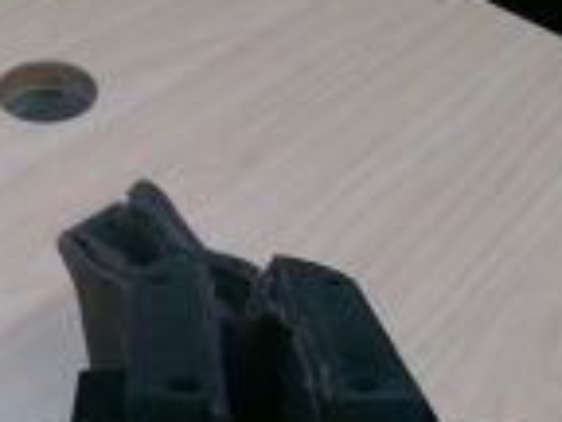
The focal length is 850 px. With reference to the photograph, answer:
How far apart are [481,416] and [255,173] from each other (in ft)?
0.480

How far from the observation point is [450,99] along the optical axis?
457 millimetres

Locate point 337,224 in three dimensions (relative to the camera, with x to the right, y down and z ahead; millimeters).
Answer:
(23, 6, 376)

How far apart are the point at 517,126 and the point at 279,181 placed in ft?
0.436

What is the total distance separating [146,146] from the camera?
1.296ft

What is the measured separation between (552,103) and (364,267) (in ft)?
0.548

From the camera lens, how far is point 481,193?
0.407 metres

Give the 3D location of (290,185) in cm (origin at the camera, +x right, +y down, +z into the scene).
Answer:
(0.3, -1.1, 39.1)

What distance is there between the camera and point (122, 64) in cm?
43.7

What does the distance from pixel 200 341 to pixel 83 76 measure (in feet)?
1.172

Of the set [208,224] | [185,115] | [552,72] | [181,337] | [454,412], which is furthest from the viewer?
[552,72]

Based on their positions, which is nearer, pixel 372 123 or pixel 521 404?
pixel 521 404

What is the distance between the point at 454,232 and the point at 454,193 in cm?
2.6

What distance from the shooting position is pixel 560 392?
331 millimetres

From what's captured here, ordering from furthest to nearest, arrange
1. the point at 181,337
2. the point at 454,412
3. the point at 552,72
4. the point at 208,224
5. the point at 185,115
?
the point at 552,72, the point at 185,115, the point at 208,224, the point at 454,412, the point at 181,337

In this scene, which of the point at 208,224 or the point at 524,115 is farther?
the point at 524,115

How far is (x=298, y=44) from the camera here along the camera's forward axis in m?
0.472

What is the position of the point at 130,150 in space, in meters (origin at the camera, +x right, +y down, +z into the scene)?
(-0.070, -0.028, 0.391)

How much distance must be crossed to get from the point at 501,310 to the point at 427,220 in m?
0.054

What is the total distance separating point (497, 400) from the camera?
32.2 cm

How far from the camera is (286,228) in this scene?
37.0cm

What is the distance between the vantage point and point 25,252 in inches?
13.24

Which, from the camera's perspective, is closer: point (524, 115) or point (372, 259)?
point (372, 259)
